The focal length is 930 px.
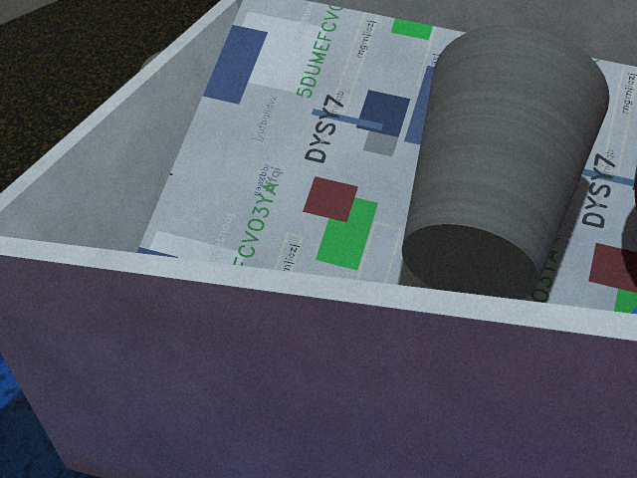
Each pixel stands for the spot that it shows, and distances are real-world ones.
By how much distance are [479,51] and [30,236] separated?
0.836ft

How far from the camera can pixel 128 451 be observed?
20.25 inches

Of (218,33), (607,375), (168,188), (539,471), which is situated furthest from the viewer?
(218,33)

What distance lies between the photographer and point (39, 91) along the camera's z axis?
2693 mm

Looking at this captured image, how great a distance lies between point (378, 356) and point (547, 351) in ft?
0.234

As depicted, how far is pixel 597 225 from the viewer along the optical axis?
48.8cm

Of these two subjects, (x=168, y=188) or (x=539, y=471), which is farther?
(x=168, y=188)

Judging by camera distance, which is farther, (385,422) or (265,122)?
(265,122)

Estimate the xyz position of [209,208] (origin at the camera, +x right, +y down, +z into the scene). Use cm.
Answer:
(-5.9, -1.6, 50.5)

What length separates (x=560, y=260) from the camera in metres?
0.480

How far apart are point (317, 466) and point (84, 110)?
221.6cm

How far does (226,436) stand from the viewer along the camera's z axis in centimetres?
46.0

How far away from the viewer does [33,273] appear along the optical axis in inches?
17.47

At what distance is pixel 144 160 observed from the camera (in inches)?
22.88

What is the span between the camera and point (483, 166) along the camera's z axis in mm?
406

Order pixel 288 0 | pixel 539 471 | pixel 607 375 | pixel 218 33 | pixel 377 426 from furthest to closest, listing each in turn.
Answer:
1. pixel 218 33
2. pixel 288 0
3. pixel 377 426
4. pixel 539 471
5. pixel 607 375

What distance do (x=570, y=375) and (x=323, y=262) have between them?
0.594 feet

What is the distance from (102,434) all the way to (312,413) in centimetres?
15.6

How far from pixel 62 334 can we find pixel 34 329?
1.9cm

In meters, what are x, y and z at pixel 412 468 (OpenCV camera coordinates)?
(0.041, 0.101, 0.410)

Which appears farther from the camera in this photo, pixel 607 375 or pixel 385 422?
pixel 385 422

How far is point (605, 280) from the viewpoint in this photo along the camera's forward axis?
474 millimetres

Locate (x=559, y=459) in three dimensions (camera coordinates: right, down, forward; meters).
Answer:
(0.094, 0.086, 0.364)
